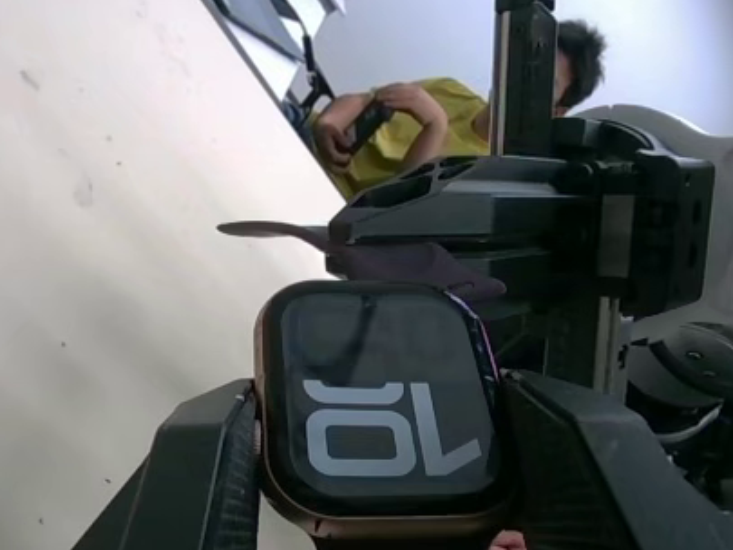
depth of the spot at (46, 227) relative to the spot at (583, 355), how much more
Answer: 2.3 inches
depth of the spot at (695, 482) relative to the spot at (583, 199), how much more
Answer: 6.5 inches
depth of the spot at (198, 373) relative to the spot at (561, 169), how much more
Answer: 3.9 inches
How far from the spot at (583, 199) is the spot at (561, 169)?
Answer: 0.3 inches
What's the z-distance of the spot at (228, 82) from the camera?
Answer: 21.2 inches
